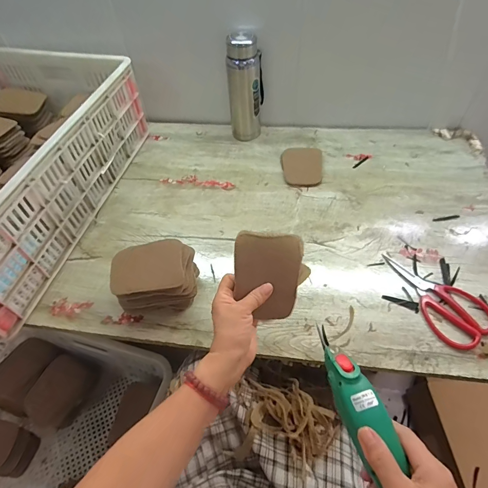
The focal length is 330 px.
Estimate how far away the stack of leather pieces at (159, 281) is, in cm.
53.8
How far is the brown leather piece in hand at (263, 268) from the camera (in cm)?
44.2
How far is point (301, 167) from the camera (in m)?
0.743
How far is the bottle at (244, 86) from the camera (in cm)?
76.4
